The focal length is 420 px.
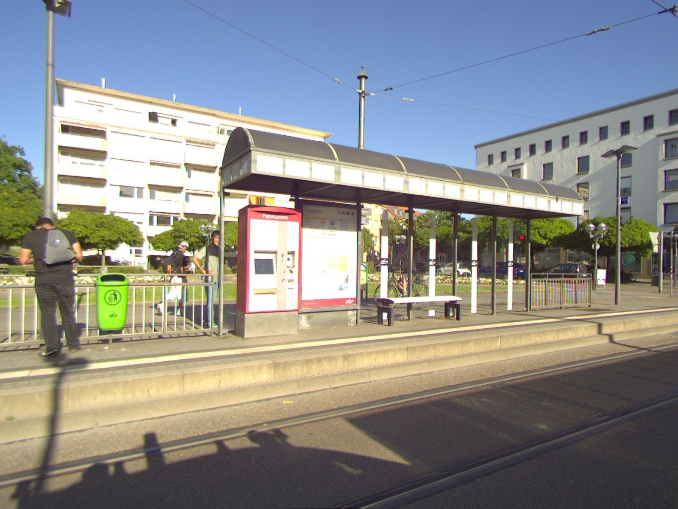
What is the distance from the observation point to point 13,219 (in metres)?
26.2

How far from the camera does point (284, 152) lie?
565cm

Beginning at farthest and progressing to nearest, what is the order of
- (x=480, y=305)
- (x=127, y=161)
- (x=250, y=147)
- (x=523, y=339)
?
1. (x=127, y=161)
2. (x=480, y=305)
3. (x=523, y=339)
4. (x=250, y=147)

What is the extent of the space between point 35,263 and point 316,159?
3.66 meters

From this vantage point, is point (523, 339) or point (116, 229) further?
point (116, 229)

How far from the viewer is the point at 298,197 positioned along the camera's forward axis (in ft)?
23.3

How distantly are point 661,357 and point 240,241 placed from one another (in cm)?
690

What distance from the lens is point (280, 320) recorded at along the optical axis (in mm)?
6563

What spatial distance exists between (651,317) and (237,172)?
389 inches

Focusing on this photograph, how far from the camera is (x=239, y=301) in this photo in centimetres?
622

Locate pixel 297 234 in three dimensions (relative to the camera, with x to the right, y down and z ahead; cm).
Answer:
(-69, -32, 693)

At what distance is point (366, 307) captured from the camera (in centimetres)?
1075

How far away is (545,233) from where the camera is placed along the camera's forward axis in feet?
134

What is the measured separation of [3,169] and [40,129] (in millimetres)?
70071

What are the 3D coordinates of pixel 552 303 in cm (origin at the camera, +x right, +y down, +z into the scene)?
(603, 135, 1197)

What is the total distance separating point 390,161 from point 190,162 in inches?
1828

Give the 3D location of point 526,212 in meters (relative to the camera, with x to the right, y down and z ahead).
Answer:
(4.70, -1.00, 10.62)

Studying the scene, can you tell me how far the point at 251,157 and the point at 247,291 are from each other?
1929 millimetres

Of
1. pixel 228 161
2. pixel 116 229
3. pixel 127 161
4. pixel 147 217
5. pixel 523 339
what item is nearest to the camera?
pixel 228 161

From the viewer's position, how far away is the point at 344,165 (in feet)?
19.8

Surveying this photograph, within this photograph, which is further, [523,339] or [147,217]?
[147,217]

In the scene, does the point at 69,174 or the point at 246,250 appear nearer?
the point at 246,250

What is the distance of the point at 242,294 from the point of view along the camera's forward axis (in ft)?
20.1
